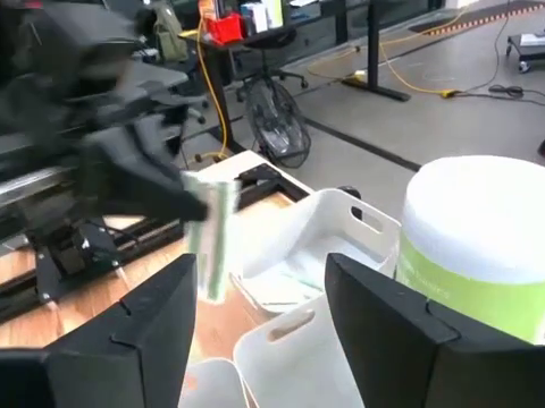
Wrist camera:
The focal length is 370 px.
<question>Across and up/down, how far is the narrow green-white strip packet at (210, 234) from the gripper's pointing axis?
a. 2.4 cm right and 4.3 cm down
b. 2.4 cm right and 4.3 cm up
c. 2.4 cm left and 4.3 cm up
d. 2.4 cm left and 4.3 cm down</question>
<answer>d.</answer>
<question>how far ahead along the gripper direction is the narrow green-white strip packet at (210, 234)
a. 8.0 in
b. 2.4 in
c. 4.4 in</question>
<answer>c.</answer>
